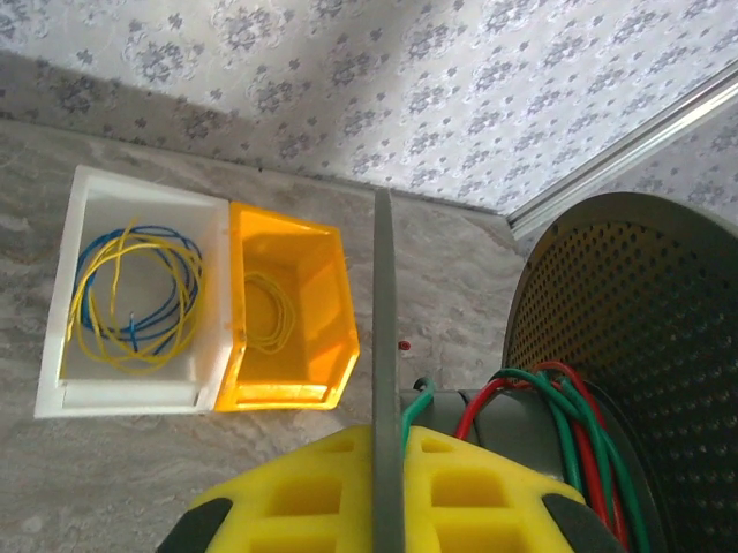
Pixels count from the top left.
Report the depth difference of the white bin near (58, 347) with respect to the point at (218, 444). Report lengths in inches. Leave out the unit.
-4.0
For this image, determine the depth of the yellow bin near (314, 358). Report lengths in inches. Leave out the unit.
18.5
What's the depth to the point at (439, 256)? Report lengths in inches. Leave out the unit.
28.0
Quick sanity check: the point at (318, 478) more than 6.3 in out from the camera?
Nope
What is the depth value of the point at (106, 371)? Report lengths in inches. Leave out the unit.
13.6
